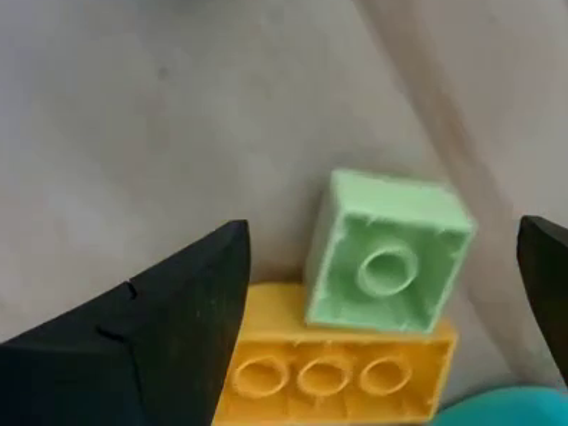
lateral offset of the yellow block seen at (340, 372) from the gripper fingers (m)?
left by 0.013
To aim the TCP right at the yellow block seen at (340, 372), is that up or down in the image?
down
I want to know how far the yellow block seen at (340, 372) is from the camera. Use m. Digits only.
0.120
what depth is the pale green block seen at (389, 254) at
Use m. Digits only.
0.110
